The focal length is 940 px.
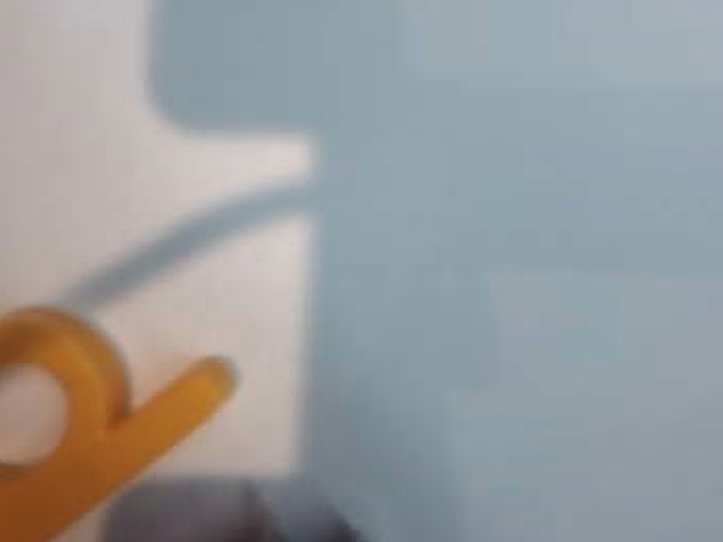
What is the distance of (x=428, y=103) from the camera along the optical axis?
3.77 inches

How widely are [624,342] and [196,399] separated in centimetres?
4.4

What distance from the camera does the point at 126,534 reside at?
0.349 feet

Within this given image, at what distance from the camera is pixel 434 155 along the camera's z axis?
0.317 feet

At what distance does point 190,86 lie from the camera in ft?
0.320

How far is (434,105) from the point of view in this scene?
96mm

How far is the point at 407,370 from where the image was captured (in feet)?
0.331

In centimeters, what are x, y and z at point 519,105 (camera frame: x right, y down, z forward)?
(1.6, -1.7, 9.5)

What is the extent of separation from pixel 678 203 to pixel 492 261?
0.020 m

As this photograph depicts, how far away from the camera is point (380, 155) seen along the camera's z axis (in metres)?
0.097

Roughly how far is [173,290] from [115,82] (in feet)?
0.074

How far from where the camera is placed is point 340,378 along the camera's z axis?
0.102m

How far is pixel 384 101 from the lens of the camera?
9.6cm

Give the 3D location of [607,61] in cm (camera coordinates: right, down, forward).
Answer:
(2.5, -2.1, 9.4)

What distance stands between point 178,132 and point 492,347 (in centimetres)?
4.0

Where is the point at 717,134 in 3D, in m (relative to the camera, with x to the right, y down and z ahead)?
(0.036, -0.014, 0.094)

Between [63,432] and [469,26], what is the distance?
0.197ft

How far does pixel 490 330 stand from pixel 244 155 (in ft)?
0.103
